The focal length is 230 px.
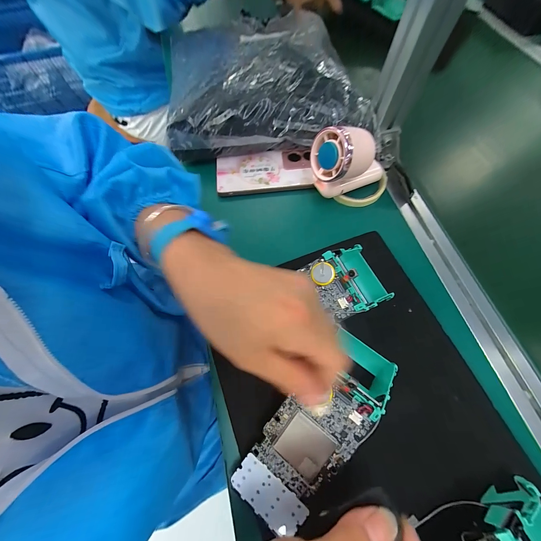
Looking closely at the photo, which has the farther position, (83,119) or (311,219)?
(311,219)

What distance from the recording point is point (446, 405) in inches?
9.16

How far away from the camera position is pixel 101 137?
21.1 centimetres

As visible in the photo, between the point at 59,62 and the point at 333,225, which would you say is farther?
the point at 59,62

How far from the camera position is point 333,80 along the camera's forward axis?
12.82 inches

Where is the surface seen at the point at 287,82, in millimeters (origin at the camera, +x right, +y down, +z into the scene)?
(23, -257, 314)

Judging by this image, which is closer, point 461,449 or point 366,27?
point 461,449

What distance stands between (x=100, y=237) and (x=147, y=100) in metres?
0.685

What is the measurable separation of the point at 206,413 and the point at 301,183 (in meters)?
0.340

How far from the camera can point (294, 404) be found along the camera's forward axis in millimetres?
203

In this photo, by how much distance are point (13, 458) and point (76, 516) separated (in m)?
0.052

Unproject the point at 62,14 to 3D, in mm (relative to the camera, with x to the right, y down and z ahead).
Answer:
(-450, -554, 497)

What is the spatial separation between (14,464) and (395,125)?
509 millimetres

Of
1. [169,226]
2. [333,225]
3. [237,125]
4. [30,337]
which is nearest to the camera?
[30,337]

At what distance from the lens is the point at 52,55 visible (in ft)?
3.701

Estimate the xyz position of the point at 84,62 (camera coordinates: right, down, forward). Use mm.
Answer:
(-459, -514, 566)

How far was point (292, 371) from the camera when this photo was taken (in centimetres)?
14.1

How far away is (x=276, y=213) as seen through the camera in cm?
36.2

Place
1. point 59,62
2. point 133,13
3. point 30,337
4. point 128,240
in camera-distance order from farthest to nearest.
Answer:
point 59,62 → point 133,13 → point 128,240 → point 30,337

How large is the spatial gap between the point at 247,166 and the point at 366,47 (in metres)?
0.589

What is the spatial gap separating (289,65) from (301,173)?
0.142 metres

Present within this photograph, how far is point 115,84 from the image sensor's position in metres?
0.597

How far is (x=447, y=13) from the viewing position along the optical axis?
0.238 meters
